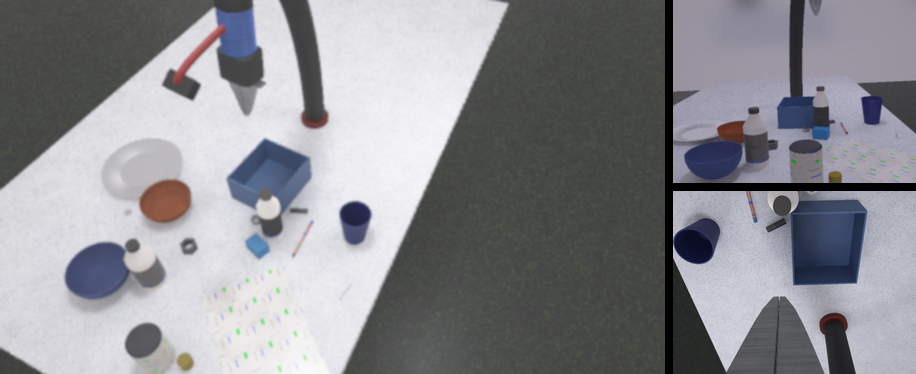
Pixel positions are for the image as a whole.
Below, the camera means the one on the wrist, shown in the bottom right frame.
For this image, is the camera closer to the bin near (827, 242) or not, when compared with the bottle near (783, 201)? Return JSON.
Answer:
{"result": false}
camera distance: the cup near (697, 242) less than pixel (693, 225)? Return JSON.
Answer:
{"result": false}
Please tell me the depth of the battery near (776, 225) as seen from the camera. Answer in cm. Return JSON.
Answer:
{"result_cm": 55.2}
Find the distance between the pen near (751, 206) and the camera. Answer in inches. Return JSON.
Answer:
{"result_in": 21.0}
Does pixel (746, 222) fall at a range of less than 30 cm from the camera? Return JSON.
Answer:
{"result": false}
